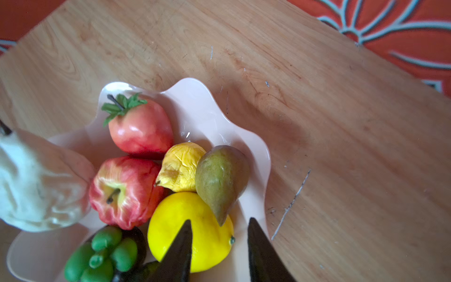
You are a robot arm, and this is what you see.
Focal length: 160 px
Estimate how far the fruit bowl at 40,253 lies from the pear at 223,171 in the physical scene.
206 mm
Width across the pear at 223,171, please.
43 mm
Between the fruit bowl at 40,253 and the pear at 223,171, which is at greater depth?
the fruit bowl
